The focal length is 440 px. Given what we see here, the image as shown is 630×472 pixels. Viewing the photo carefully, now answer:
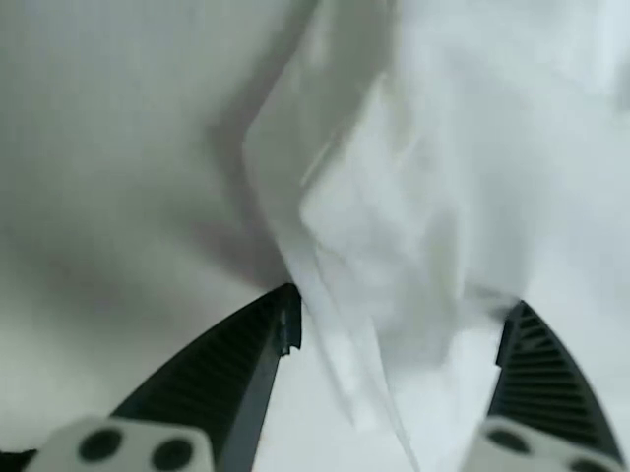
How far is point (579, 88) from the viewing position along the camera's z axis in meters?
0.099

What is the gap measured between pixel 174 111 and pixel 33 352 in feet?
0.293

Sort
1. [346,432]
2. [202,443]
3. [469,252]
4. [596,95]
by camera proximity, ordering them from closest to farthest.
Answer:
[202,443] → [596,95] → [469,252] → [346,432]

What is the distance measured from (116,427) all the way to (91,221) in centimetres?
6.0

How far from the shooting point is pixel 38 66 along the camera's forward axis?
3.93 inches

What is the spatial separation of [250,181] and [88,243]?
0.048m

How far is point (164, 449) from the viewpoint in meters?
0.072

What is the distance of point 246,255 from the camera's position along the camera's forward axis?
11.9cm

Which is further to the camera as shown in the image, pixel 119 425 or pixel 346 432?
pixel 346 432

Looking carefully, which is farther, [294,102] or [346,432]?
[346,432]

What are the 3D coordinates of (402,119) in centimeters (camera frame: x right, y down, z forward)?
(1.8, -2.8, 10.5)

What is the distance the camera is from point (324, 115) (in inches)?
4.08

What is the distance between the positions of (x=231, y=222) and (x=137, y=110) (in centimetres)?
3.4

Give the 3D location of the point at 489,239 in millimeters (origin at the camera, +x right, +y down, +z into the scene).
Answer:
(45, 1, 121)

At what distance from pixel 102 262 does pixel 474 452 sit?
102 millimetres

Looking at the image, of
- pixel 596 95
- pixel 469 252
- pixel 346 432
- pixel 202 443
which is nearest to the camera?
pixel 202 443

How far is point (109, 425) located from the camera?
0.248 feet

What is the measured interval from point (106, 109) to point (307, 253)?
6.0 cm

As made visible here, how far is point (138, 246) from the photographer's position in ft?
0.391

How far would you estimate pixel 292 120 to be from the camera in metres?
0.105

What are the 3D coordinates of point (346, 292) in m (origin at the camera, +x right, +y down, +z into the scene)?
(0.006, 0.016, 0.128)

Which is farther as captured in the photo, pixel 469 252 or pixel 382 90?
pixel 469 252

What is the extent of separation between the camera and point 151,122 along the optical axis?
10.5 centimetres
